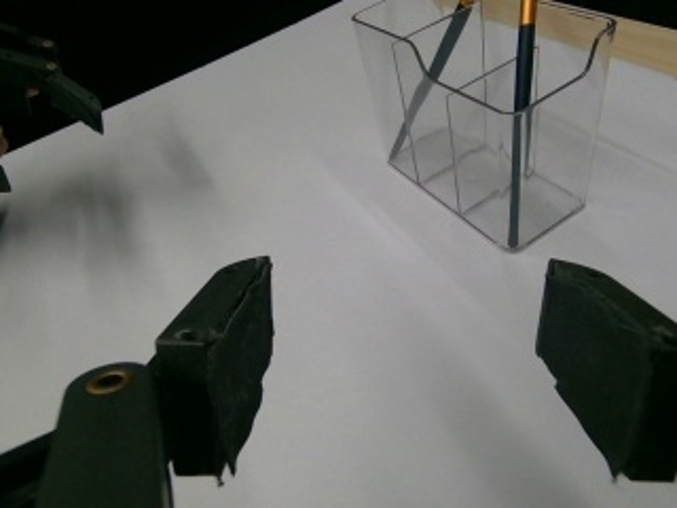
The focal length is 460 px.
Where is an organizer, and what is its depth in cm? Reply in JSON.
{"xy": [498, 159], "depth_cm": 20.9}
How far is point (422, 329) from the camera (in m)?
0.230
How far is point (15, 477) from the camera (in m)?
0.058
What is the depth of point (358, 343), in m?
0.233
